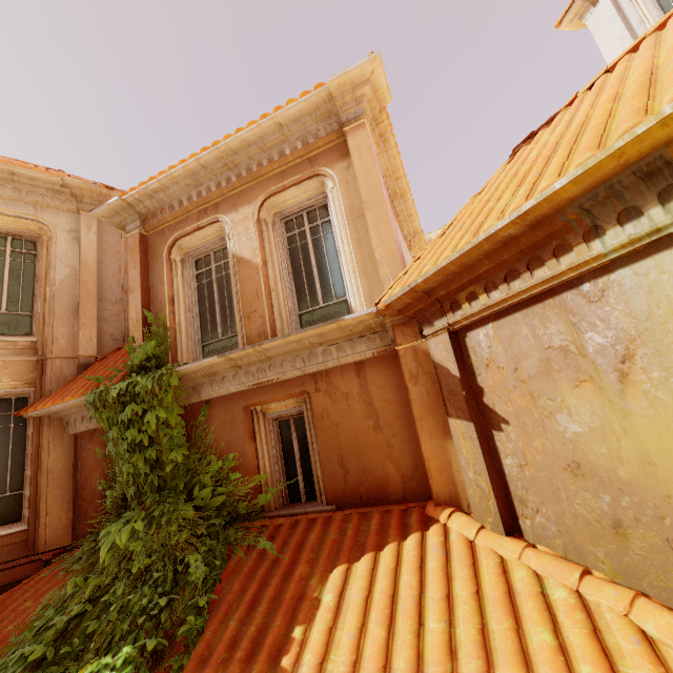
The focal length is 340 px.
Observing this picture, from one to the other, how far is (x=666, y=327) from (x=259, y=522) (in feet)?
17.4

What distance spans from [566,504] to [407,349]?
2352 mm

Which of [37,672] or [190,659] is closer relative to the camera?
[190,659]

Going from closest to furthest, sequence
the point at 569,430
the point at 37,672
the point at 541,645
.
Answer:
the point at 541,645 → the point at 569,430 → the point at 37,672

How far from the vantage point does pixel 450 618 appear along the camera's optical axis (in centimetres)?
292

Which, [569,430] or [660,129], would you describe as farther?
[569,430]

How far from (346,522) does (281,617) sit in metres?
1.39

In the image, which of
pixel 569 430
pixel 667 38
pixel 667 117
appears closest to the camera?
pixel 667 117

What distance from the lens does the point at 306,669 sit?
9.47ft

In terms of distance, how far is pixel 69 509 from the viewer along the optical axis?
6852 mm

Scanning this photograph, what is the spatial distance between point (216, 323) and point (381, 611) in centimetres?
542

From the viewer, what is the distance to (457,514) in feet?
12.9

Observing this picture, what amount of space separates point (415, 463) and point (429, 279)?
100 inches

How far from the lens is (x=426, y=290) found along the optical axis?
3.94 meters

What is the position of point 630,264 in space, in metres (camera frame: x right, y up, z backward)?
(2.29, 0.56, -2.62)

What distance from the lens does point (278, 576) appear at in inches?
157

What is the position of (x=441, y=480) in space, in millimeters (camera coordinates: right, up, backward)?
(1304, -1790, -4195)

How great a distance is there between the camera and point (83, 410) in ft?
22.9

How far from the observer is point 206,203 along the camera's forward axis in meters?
6.80

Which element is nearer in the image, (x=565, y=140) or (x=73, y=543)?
(x=565, y=140)

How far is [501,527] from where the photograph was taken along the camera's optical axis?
3.48m

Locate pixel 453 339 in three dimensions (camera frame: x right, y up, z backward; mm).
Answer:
(1403, -31, -4027)

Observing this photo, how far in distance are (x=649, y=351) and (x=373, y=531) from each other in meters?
3.43
